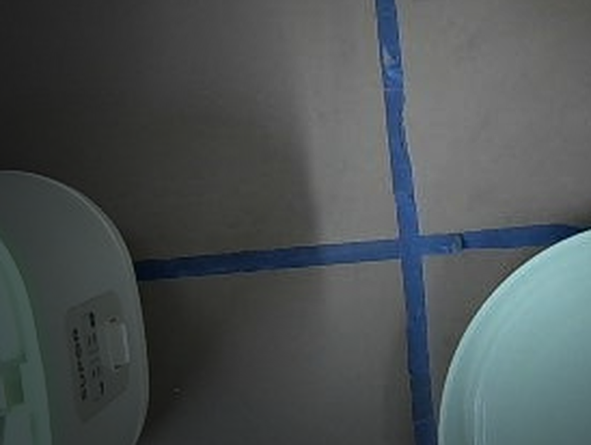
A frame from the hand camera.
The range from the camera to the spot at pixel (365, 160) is 48.5 cm.
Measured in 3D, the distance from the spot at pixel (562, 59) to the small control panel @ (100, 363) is 25.1 cm.
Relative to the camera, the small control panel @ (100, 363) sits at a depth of 40.7 cm.
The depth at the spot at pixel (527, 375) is 46.9 cm.
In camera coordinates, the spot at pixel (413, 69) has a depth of 47.8 cm.
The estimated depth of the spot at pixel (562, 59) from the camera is 46.7 cm.
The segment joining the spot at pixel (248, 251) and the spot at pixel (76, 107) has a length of 11.1 cm.
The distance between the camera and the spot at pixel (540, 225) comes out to 47.5 cm.
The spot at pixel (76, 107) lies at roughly 50.4 cm from the camera.
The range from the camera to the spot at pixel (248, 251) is 49.6 cm.
